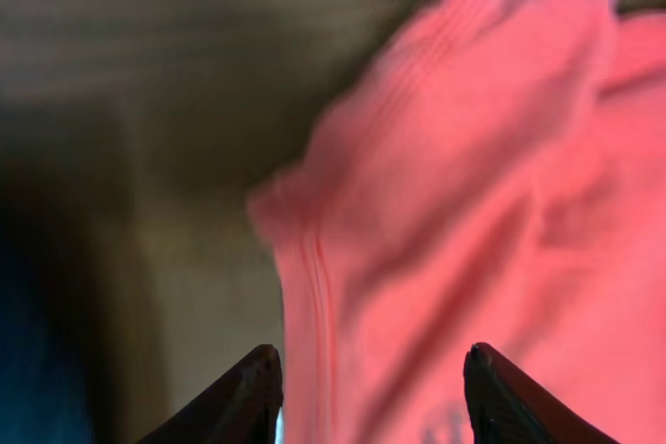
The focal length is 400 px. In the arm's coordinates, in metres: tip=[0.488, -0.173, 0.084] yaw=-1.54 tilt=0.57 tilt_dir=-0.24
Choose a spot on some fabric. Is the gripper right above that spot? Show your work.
Fabric: at (514, 209)
Going straight down, the gripper lands at: (339, 317)
Error right in the image ≈ 0.082 m
Error up in the image ≈ 0.050 m
Image right, in the arm's axes = (cos(yaw), sin(yaw)) = (cos(-1.54), sin(-1.54)) = (0.031, -1.000)
Image up, in the arm's axes = (-sin(yaw), cos(yaw)) = (1.000, 0.031)
Move = error right × image right + error up × image up = 0.082 × (0.031, -1.000) + 0.050 × (1.000, 0.031) = (0.053, -0.080) m
Target = tip + move = (0.488, -0.173) + (0.053, -0.080) = (0.541, -0.253) m
Distance to move = √(0.053² + (-0.080)²) = 0.096 m
Lined up (within 0.02 m)? 0.096 ≥ 0.02, so no
